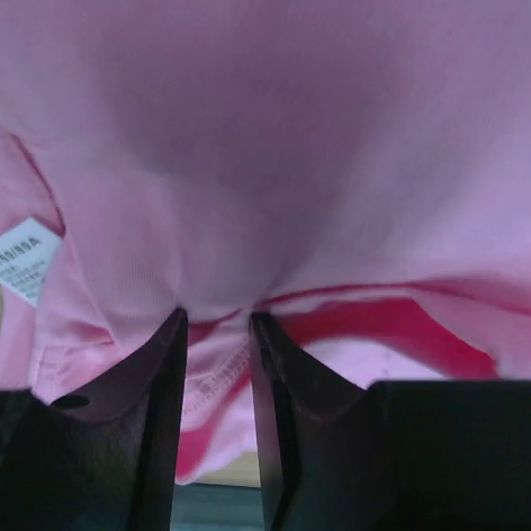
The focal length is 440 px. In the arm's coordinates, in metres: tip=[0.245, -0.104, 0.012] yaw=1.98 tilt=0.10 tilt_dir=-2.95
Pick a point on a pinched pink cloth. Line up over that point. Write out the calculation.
Pinched pink cloth: pixel (354, 164)
Spot straight below the gripper: (221, 317)
Gap right in the image ≈ 0.033 m
Gap up in the image ≈ 0.061 m
Image right, in the arm's axes = (cos(yaw), sin(yaw)) = (cos(1.98), sin(1.98)) = (-0.398, 0.917)
Image up, in the arm's axes = (-sin(yaw), cos(yaw)) = (-0.917, -0.398)
Move = gap right × image right + gap up × image up = 0.033 × (-0.398, 0.917) + 0.061 × (-0.917, -0.398) = (-0.069, 0.006) m
Goal = tip + move = (0.245, -0.104) + (-0.069, 0.006) = (0.176, -0.098) m
Length of the move = √((-0.069)² + 0.006²) = 0.069 m
Lined up before moving (within 0.02 m)? 0.069 ≥ 0.02, so no
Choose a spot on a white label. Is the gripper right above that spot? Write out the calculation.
White label: pixel (17, 260)
Spot straight below the gripper: (221, 317)
Gap right in the image ≈ -0.058 m
Gap up in the image ≈ 0.030 m
Image right, in the arm's axes = (cos(yaw), sin(yaw)) = (cos(1.98), sin(1.98)) = (-0.398, 0.917)
Image up, in the arm's axes = (-sin(yaw), cos(yaw)) = (-0.917, -0.398)
Move = gap right × image right + gap up × image up = -0.058 × (-0.398, 0.917) + 0.030 × (-0.917, -0.398) = (-0.004, -0.065) m
Goal = tip + move = (0.245, -0.104) + (-0.004, -0.065) = (0.241, -0.169) m
Length of the move = √((-0.004)² + (-0.065)²) = 0.065 m
Lined up (within 0.02 m)? 0.065 ≥ 0.02, so no
